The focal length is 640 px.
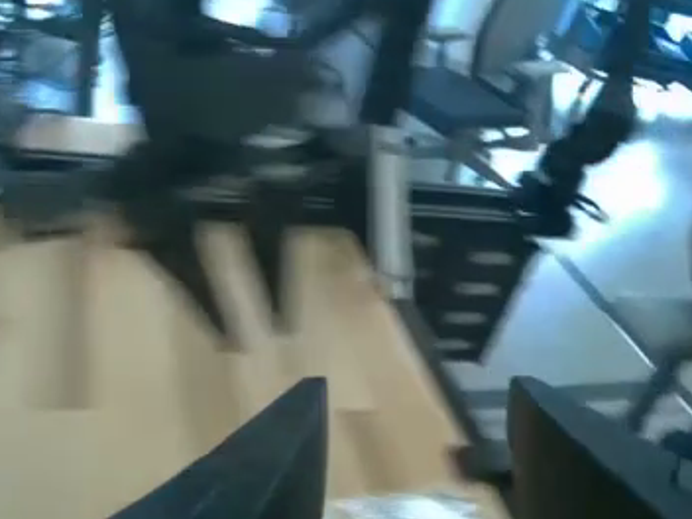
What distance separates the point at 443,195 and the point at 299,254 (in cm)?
20.3

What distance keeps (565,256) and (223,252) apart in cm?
234.0

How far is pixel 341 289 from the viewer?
54.1cm

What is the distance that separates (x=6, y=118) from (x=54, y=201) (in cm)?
34.2

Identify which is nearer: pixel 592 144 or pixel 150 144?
pixel 150 144

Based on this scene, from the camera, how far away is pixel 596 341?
216.3 cm

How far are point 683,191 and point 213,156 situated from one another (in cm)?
400.3

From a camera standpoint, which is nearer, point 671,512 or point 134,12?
point 671,512

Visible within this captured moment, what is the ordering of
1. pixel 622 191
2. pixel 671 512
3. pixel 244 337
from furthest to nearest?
1. pixel 622 191
2. pixel 244 337
3. pixel 671 512

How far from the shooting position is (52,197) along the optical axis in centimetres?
27.5

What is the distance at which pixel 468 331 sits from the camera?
757mm

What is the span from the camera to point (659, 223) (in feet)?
10.54

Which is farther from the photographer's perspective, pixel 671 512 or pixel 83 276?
pixel 83 276

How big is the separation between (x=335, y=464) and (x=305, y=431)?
32.0cm

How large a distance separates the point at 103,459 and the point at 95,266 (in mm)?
180

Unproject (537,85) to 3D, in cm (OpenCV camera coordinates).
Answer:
(74.8, -67.5, 248.6)

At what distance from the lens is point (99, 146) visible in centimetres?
60.9

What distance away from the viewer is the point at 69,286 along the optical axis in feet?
1.52

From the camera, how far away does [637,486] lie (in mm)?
65

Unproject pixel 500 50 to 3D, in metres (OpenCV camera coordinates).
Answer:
(0.673, -0.907, 2.790)

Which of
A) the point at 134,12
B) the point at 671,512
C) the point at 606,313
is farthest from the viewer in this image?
the point at 606,313

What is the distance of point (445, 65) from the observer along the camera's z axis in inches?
114.87

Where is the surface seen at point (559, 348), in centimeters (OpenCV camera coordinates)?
(71.0, 29.7, 207.6)
